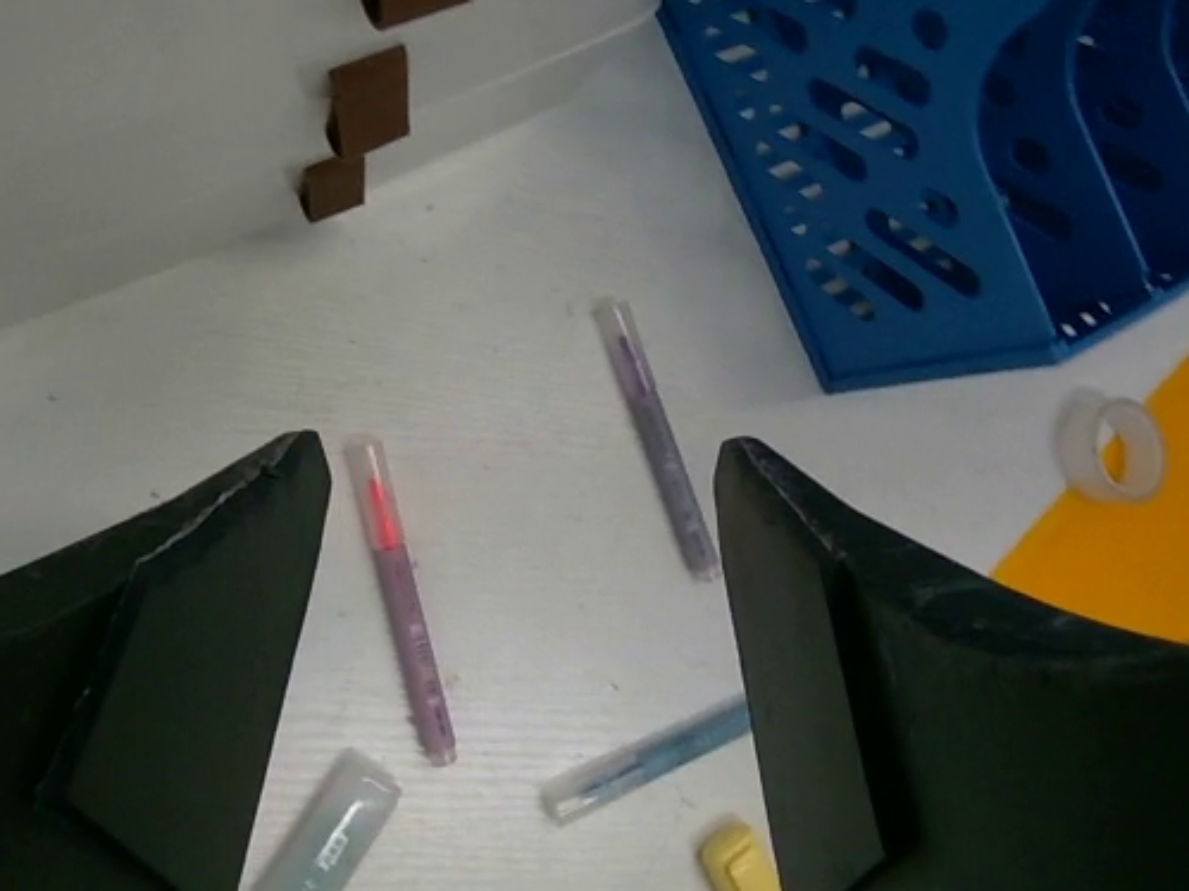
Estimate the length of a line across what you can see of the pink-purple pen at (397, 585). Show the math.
True size ≈ 12.2 cm
Endpoints: (360, 437), (443, 762)
Apparent size = √((443 - 360)² + (762 - 437)²) = 335 px
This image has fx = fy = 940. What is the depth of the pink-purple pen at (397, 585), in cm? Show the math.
Depth = focal length × true size / apparent size = 940 × 12.2 / 335 = 34.2 cm
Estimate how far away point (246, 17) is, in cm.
17.1
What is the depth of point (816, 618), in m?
0.091
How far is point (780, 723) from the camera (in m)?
0.107
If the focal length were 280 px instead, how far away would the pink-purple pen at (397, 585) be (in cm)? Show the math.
Depth = focal length × true size / apparent size = 280 × 12.2 / 335 = 10.2 cm
